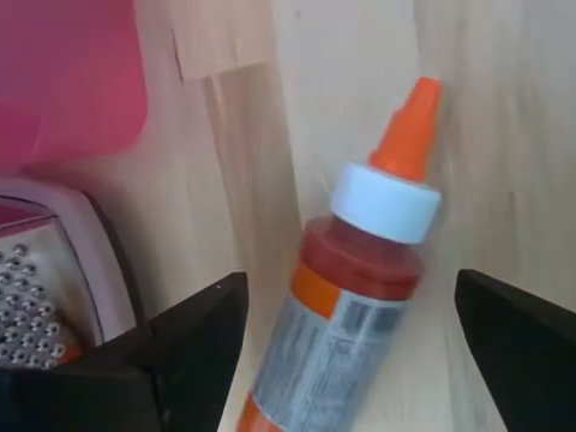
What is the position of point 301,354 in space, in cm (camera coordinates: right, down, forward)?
(0.4, 3.7, 10.4)

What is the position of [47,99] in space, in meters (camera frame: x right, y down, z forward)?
(-0.065, -0.032, 0.111)

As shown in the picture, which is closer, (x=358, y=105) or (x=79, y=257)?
(x=358, y=105)

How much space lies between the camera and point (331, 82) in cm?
12.2

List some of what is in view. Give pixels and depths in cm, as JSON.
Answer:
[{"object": "red sauce bottle", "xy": [348, 276], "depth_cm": 9.5}]

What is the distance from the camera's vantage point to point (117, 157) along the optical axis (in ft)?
0.534

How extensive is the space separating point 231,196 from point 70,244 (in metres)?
0.058

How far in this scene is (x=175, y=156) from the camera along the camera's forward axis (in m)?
0.151

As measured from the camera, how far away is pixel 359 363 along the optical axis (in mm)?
104

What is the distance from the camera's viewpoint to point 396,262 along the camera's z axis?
0.097 m

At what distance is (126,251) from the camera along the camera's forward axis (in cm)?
16.8

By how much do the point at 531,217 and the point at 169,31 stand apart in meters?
0.136

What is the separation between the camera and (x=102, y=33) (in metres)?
0.133

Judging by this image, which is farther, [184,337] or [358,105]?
[358,105]

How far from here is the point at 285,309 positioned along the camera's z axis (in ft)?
0.355

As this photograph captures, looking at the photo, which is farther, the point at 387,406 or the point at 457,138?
the point at 387,406

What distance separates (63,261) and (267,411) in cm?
8.6

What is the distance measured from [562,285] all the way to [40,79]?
0.155m
